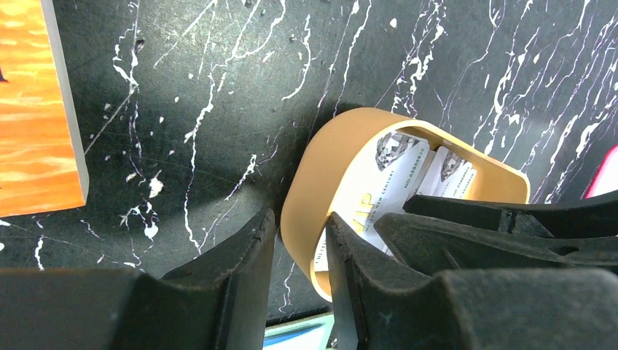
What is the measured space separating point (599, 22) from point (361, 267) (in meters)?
0.345

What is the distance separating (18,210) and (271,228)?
0.084 m

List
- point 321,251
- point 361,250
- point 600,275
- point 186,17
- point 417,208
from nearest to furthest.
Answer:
point 600,275
point 361,250
point 186,17
point 321,251
point 417,208

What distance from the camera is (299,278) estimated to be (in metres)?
0.208

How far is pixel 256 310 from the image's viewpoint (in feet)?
0.310

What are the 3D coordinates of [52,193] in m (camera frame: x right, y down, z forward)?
(-0.081, 0.005, 0.101)

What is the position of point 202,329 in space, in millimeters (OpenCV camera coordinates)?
(-17, 26, 54)

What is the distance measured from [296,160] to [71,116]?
0.101 meters

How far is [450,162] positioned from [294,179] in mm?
104

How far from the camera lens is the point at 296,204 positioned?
156 millimetres

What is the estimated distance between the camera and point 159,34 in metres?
0.119

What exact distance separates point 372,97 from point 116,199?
0.459ft

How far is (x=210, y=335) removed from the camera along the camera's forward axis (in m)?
0.057

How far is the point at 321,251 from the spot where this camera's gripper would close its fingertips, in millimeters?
31

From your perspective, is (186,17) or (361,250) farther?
(186,17)

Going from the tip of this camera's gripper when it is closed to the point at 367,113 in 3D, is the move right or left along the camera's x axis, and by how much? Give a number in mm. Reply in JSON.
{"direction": "right", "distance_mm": 34}

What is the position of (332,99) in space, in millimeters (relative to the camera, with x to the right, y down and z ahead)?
(16, -42, 168)

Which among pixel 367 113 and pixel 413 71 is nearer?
pixel 367 113

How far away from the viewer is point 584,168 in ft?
1.247

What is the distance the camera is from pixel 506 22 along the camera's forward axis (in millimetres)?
212

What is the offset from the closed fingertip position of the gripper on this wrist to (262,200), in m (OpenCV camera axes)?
(-0.020, -0.006, 0.021)

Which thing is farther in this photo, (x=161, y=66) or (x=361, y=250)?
(x=161, y=66)

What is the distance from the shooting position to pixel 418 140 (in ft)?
0.570

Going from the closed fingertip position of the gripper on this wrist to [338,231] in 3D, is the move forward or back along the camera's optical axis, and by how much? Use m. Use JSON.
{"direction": "back", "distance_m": 0.036}

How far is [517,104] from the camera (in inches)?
10.08

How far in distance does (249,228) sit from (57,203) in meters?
0.063

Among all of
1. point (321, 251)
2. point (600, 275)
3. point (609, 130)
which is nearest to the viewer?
point (600, 275)
